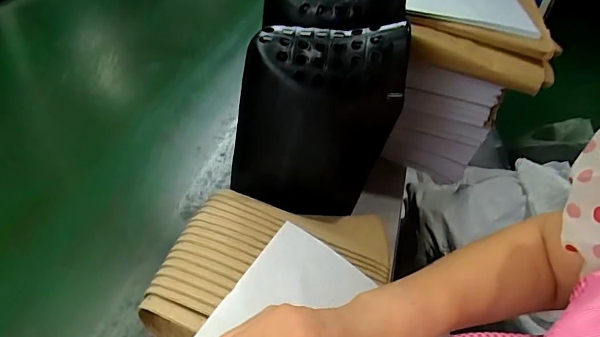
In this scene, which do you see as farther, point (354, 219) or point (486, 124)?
point (486, 124)

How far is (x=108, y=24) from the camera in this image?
4.247ft

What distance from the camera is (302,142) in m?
0.452

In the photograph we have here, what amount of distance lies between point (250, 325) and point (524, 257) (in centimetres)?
22.8

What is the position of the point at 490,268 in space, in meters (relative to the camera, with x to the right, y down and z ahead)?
(0.146, 0.077, 0.330)

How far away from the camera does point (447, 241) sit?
79.2 cm

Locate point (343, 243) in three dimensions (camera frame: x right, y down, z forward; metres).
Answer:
(0.046, 0.079, 0.457)

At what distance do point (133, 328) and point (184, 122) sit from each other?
378mm

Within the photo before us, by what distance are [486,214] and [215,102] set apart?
560mm

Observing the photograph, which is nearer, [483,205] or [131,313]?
[131,313]

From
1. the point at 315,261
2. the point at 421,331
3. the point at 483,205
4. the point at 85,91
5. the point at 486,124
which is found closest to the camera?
the point at 421,331

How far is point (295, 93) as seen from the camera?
416 mm

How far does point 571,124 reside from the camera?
1328 millimetres

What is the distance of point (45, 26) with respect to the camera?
1.208m

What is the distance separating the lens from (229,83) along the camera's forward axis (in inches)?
34.16

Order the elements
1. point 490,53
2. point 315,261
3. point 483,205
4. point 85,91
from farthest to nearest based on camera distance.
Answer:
point 85,91, point 483,205, point 490,53, point 315,261

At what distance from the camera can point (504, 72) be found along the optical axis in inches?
21.49

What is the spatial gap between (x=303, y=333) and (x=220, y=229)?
21.4cm

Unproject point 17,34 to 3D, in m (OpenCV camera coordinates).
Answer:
(-0.764, -0.362, 1.163)

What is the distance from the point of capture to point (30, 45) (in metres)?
1.194

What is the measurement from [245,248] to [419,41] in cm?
34.0

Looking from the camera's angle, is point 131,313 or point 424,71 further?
point 424,71

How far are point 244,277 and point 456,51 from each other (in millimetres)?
388
